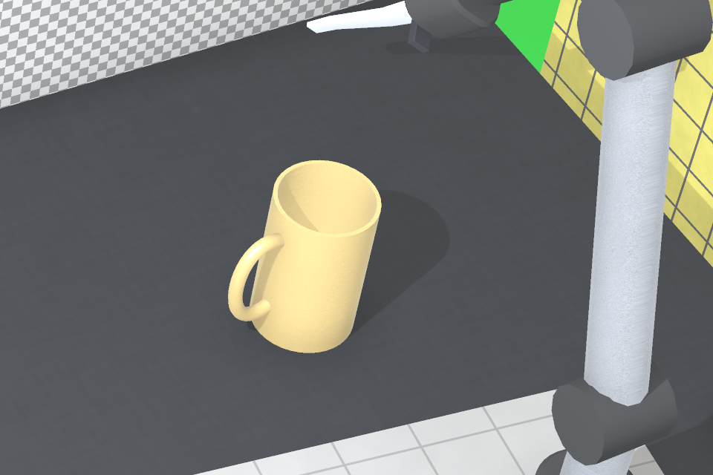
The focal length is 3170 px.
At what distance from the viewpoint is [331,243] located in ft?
6.99

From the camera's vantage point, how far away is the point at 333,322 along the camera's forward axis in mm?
2191

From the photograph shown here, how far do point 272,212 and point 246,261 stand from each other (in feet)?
0.13

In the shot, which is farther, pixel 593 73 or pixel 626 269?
pixel 593 73

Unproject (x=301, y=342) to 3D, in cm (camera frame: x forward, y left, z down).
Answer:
(219.8, 3.8, 7.3)

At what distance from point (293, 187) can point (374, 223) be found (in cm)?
7.2

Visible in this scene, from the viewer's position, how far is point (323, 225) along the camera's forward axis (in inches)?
87.30

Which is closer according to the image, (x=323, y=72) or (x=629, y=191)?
(x=629, y=191)

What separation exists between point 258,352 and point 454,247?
18.9 cm

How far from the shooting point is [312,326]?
86.09 inches

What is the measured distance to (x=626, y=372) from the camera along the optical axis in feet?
6.62

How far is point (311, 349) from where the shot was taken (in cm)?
220.3

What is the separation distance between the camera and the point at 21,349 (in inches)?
85.18

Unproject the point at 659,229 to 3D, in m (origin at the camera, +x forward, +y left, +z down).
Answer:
(1.974, -0.189, -0.005)

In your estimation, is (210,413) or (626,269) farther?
(210,413)

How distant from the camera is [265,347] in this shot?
220.3 cm

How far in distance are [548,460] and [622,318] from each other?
0.538 ft

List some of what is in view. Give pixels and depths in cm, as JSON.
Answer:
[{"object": "mug", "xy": [310, 257], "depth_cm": 214.1}]
